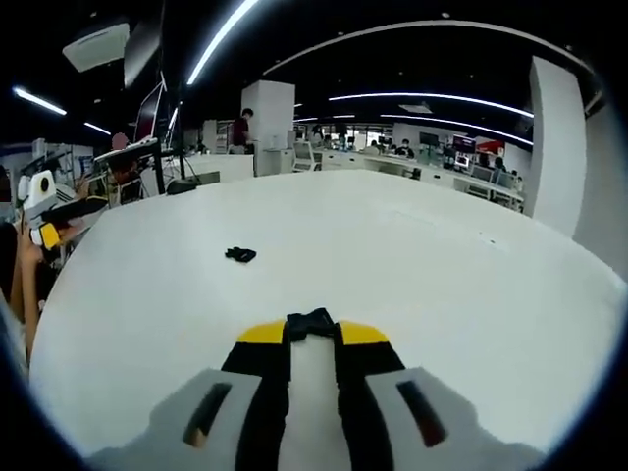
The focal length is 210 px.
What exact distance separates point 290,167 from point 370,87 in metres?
3.005

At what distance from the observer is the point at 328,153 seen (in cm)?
299.7

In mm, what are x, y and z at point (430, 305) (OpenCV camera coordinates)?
(105, 63, 156)

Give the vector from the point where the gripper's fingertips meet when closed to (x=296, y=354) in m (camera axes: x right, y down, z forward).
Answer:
(-0.022, 0.020, -0.013)

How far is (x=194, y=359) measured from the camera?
0.098 metres

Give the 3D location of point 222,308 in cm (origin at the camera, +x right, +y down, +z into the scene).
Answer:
(-7.2, 5.8, 14.5)

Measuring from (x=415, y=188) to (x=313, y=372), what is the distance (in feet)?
2.567

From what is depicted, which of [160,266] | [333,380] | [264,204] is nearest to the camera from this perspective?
[333,380]

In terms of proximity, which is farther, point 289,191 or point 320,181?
point 320,181

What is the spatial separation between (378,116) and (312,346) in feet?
19.282

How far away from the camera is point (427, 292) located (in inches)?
6.82

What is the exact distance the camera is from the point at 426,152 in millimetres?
3701

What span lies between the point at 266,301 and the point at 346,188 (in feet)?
1.635

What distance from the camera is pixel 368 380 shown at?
2.13 inches

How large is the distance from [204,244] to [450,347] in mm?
282

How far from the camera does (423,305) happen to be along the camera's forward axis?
0.157 meters

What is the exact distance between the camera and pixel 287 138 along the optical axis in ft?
13.382

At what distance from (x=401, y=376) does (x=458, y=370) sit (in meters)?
0.090

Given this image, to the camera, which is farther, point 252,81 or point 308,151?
point 252,81

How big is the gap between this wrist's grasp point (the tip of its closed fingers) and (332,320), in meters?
0.015

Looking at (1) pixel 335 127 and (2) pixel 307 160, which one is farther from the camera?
(1) pixel 335 127

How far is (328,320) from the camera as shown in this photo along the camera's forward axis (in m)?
0.140

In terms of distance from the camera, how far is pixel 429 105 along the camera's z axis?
380.2 centimetres

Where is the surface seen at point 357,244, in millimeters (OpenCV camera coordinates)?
(57, 13, 263)

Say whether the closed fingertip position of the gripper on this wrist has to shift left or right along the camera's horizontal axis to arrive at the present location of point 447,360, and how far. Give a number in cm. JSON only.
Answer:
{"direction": "right", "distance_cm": 8.2}

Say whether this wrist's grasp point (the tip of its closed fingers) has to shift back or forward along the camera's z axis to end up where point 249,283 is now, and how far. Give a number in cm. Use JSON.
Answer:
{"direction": "forward", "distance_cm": 5.2}

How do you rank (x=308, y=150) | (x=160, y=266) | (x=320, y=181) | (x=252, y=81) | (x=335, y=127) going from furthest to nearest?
(x=335, y=127) → (x=252, y=81) → (x=308, y=150) → (x=320, y=181) → (x=160, y=266)
